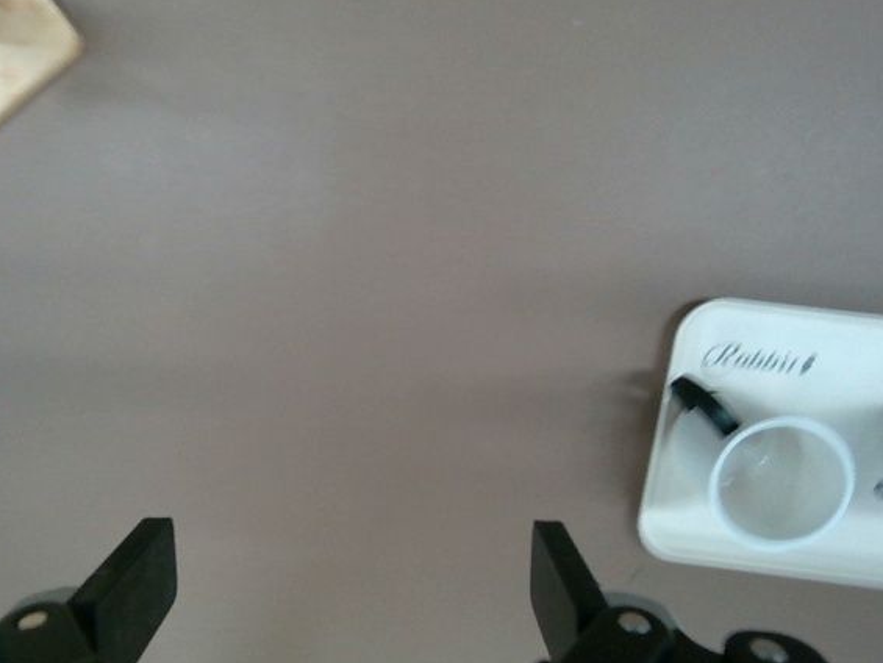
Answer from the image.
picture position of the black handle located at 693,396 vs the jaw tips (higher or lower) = higher
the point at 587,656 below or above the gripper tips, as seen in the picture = below
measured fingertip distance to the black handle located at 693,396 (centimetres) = 35.6
